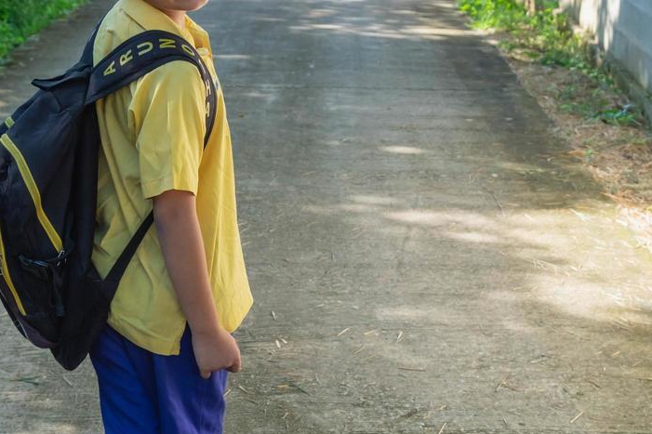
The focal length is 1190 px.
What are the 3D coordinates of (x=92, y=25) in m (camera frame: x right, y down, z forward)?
(-1.97, -1.61, 10.16)

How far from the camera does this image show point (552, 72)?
28.9 feet

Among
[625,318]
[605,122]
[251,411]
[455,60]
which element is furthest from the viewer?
[455,60]

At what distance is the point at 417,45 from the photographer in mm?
9776

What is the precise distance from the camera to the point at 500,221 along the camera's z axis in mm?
5600

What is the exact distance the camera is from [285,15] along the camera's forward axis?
11.0 metres

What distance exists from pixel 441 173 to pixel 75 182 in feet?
13.2

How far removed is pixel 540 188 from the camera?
6105mm

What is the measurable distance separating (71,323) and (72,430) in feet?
4.34

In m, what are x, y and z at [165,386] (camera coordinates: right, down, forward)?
(-0.33, 0.35, 2.47)

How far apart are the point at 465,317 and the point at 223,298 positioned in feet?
6.96

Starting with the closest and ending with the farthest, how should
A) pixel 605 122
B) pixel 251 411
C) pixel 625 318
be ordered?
pixel 251 411
pixel 625 318
pixel 605 122

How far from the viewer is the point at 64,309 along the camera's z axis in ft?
8.02

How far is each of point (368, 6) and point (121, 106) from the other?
374 inches

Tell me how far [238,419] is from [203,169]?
4.77ft

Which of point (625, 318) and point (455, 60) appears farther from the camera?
point (455, 60)

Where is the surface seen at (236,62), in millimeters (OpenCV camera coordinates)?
(-661, -1141, 8908)

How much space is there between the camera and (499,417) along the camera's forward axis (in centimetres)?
378

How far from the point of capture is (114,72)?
2.34 meters

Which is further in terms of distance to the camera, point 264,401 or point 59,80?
point 264,401

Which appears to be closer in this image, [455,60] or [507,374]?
[507,374]

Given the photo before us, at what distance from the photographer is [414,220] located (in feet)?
18.4

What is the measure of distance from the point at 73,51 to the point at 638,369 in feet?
20.1
